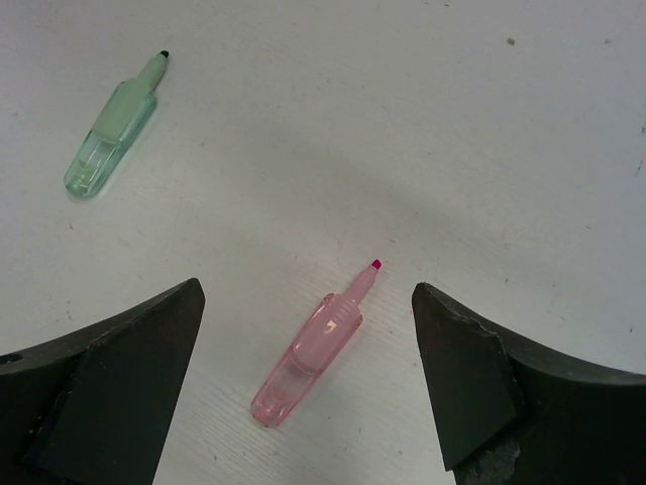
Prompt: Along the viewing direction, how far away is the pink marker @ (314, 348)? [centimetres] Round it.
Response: 23 cm.

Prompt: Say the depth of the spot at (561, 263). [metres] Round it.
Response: 0.25 m.

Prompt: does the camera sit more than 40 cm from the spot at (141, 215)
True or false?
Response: False.

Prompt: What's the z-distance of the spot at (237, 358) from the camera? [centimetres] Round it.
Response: 24 cm.

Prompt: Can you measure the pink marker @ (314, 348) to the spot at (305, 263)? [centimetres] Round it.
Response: 5 cm.

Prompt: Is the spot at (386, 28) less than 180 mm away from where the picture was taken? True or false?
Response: False.

